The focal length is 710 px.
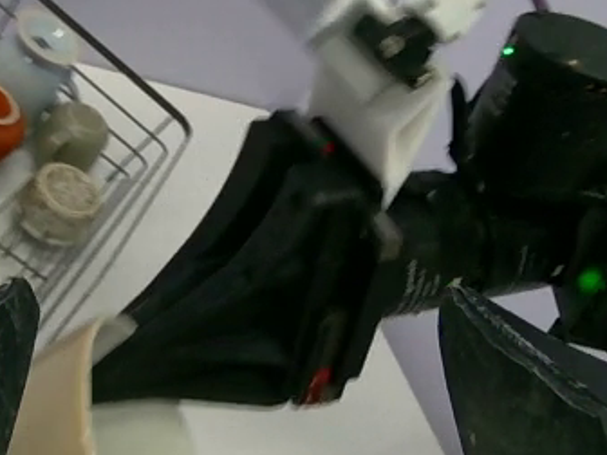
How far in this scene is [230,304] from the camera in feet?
0.818

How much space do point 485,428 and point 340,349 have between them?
0.147 metres

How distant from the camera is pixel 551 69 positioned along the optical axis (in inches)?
9.79

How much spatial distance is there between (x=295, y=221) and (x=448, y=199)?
0.246 feet

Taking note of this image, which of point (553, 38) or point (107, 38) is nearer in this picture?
point (553, 38)

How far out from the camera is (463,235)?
0.915 ft

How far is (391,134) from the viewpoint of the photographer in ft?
0.763

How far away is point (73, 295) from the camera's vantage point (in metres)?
0.643

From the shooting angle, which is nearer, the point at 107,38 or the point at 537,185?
the point at 537,185

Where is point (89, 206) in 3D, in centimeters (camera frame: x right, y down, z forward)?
(-19.4, -1.9, 63.0)

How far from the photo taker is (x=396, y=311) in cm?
27.3

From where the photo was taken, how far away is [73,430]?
181 millimetres

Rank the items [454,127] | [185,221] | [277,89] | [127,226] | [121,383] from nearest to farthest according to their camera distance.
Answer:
[121,383] → [454,127] → [127,226] → [185,221] → [277,89]

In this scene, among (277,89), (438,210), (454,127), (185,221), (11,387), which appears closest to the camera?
(11,387)

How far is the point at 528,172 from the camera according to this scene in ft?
0.892

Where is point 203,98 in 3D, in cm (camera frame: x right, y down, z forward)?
(-14.5, -18.6, 100.8)

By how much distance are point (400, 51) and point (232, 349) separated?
0.406 feet

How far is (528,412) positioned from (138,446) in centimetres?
19.7

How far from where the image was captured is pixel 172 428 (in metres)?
0.276

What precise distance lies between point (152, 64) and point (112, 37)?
0.267 feet

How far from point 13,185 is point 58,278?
10.5 cm

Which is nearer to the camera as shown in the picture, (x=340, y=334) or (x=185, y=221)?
(x=340, y=334)

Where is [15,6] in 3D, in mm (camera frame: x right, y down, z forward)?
(-310, -238, 737)
